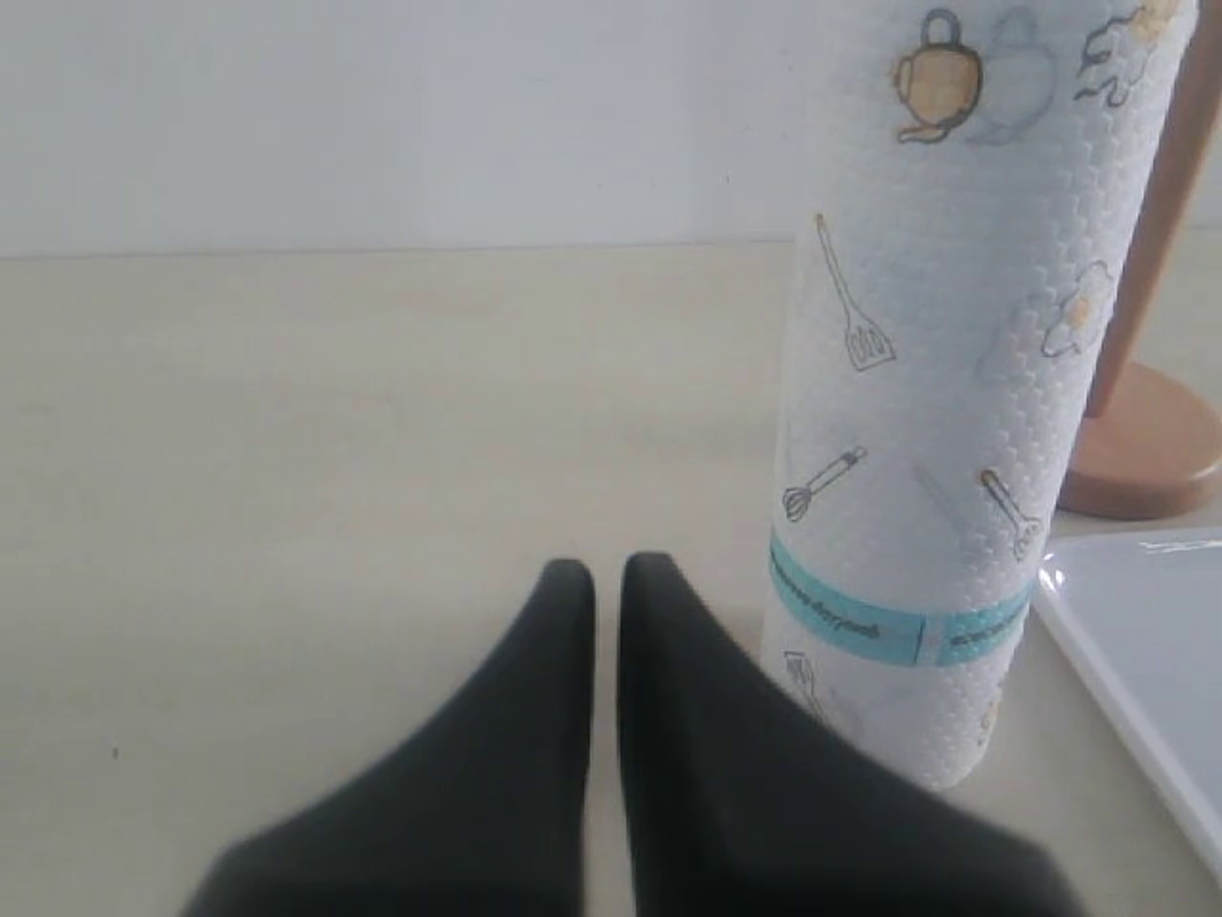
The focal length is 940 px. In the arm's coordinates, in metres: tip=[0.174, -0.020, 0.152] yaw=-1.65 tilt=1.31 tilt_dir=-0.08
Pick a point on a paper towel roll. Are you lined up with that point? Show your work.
Paper towel roll: pixel (986, 132)
Where the gripper would land, going straight down: below the picture
Error right in the picture ≈ 0.075 m
Error up in the picture ≈ 0.110 m
Picture right, in the arm's axes = (cos(yaw), sin(yaw)) = (cos(-1.65), sin(-1.65)) = (-0.079, -0.997)
Picture up, in the arm's axes = (-sin(yaw), cos(yaw)) = (0.997, -0.079)
Move = error right × picture right + error up × picture up = 0.075 × (-0.079, -0.997) + 0.110 × (0.997, -0.079) = (0.104, -0.083) m
Target = tip + move = (0.174, -0.020) + (0.104, -0.083) = (0.278, -0.103) m
Length of the move = √(0.104² + (-0.083)²) = 0.133 m
Lined up (within 0.02 m)? 0.133 ≥ 0.02, so no
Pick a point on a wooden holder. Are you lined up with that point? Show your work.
Wooden holder: pixel (1148, 453)
Where the gripper would land, going straight down: below the picture
Error right in the picture ≈ 0.243 m
Error up in the picture ≈ 0.257 m
Picture right, in the arm's axes = (cos(yaw), sin(yaw)) = (cos(-1.65), sin(-1.65)) = (-0.079, -0.997)
Picture up, in the arm's axes = (-sin(yaw), cos(yaw)) = (0.997, -0.079)
Move = error right × picture right + error up × picture up = 0.243 × (-0.079, -0.997) + 0.257 × (0.997, -0.079) = (0.237, -0.263) m
Target = tip + move = (0.174, -0.020) + (0.237, -0.263) = (0.411, -0.283) m
Length of the move = √(0.237² + (-0.263)²) = 0.354 m
Lined up (within 0.02 m)? 0.354 ≥ 0.02, so no
